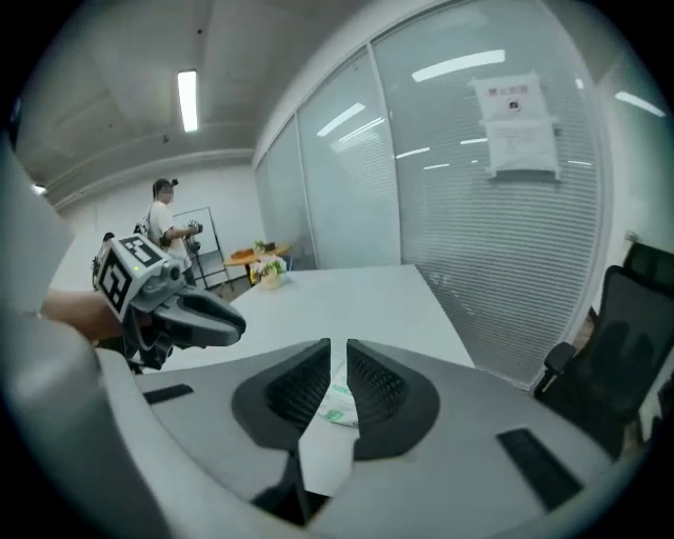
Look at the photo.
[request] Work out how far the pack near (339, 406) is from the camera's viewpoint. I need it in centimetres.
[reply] Depth: 25.3 cm.
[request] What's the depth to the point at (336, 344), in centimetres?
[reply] 43.7 cm from the camera.
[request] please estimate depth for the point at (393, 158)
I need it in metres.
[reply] 0.850 m.
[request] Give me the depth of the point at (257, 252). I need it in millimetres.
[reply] That's 2446 mm.
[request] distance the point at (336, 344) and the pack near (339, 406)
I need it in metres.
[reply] Looks like 0.191 m.
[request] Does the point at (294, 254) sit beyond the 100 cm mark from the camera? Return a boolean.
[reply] True
